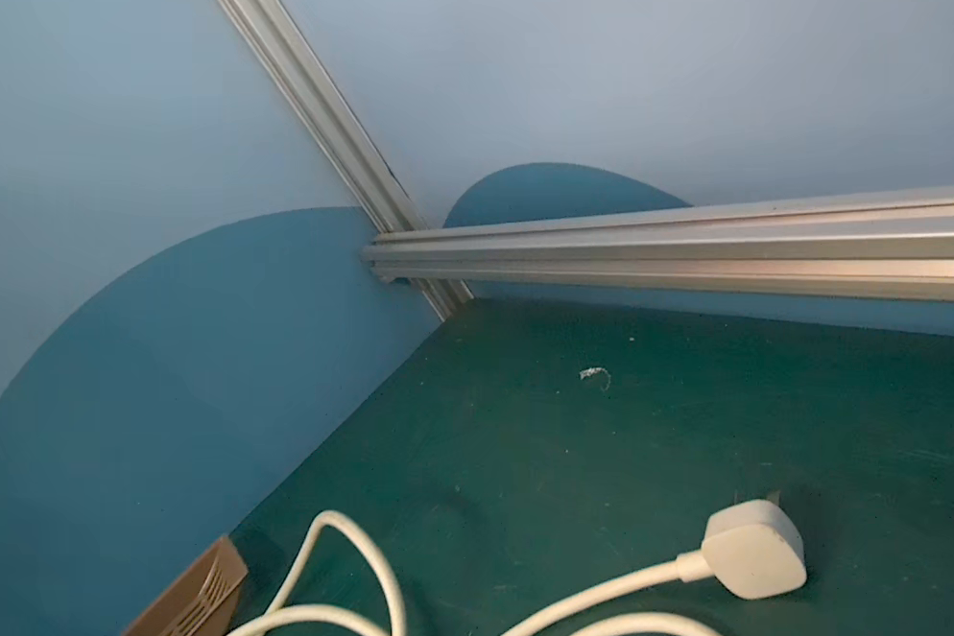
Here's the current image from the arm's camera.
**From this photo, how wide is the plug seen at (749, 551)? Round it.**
4 centimeters

